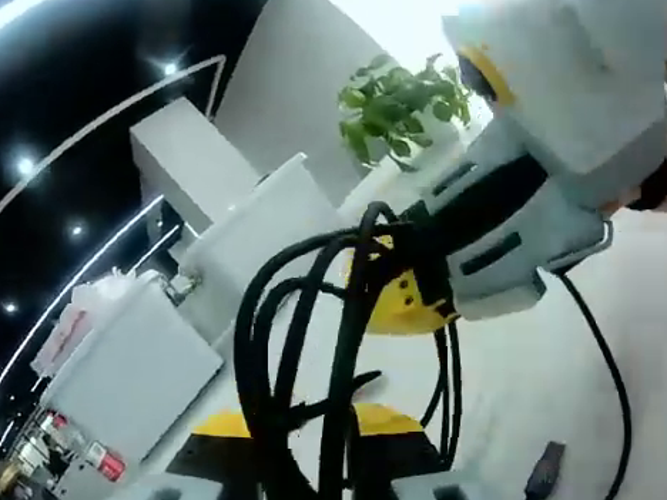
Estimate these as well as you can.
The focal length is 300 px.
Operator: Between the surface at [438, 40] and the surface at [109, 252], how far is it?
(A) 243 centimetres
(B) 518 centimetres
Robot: (B)
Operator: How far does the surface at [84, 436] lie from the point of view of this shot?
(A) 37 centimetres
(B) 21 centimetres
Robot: (A)
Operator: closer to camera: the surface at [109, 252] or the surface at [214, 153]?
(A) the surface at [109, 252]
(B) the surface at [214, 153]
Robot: (B)
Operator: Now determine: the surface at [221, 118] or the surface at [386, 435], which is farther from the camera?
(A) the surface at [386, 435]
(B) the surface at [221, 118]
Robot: (B)
